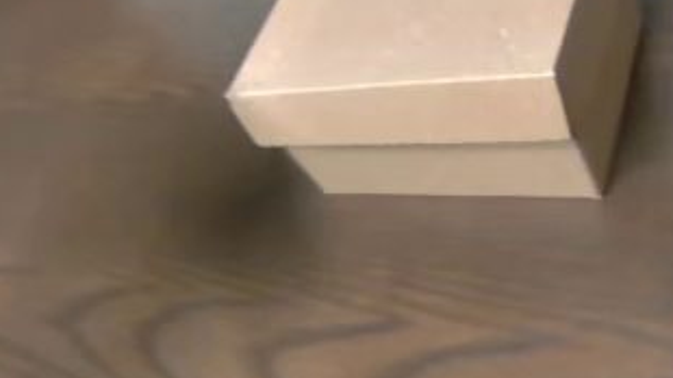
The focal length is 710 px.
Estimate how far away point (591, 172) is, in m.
0.373
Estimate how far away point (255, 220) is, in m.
0.505
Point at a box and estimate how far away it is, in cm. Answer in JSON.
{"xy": [435, 72], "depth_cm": 33.8}
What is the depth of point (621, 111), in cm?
40.9
